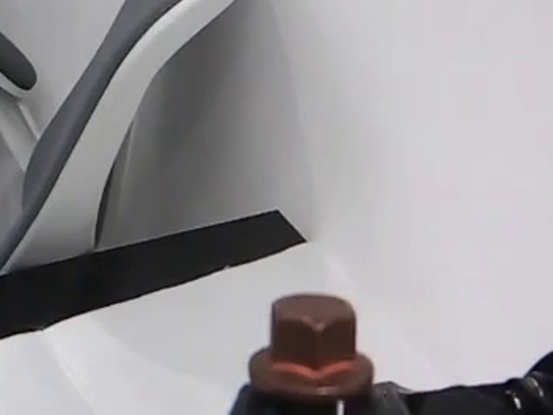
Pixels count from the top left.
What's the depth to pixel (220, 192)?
26.8 inches
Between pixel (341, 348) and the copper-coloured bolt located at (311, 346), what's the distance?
0.2 inches
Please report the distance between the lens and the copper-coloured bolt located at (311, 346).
4.1 inches
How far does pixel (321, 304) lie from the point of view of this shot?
4.3 inches
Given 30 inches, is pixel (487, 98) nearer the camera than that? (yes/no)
yes
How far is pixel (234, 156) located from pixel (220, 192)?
1.4 inches
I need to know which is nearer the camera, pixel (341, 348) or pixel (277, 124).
pixel (341, 348)
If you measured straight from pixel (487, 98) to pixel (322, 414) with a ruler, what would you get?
17.5 inches
